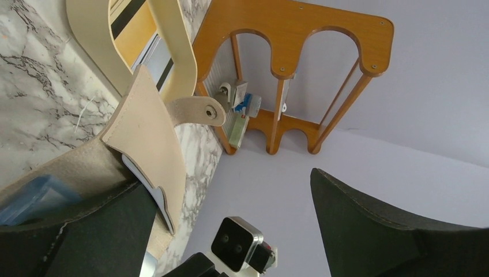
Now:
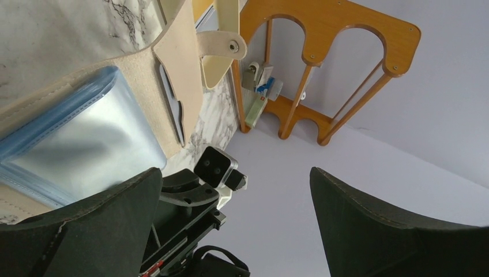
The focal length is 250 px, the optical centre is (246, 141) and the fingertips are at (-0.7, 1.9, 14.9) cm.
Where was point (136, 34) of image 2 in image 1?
[55, 86]
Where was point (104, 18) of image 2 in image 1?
out of view
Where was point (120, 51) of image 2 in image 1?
[34, 110]
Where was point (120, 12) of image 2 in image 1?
[19, 65]
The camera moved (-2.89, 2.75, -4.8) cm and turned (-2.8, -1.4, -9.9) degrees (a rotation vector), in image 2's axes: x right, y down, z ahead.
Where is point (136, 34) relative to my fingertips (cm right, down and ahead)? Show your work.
In image 1: (55, 86)
Lens distortion: small
Corrected for the turn = (55, 86) rotated by (2.8, 1.4, 9.9) degrees = (75, 43)
Parallax in x = 75 - 136 = -61 px
Pixels from centre = 75 - 246 = -171 px
Depth = (focal length · move right - pixels from centre · move ahead) / parallax = (250 · (-2.89) - (-171) · (-4.8)) / (-61) = (-722.5 - 820.8) / (-61) = -1543.3 / (-61) = 25.3 cm
Right of the camera ≈ -11.2 cm
Down from the camera ≈ -10.9 cm
From the fingertips = (right, down, depth) - fingertips = (-11.2, -10.9, 25.3) - (-0.7, 1.9, 14.9) = (-10.5, -12.8, 10.4) cm
Between the fingers? no
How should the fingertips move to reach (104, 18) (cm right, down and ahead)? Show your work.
In image 1: out of view, so can't triangulate
Depth by eye ≈ 20.6 cm
Right of the camera ≈ -11.9 cm
Down from the camera ≈ -10.3 cm
From the fingertips = (right, down, depth) - fingertips = (-11.9, -10.3, 20.6) - (-0.7, 1.9, 14.9) = (-11.2, -12.2, 5.7) cm
Between the fingers? no
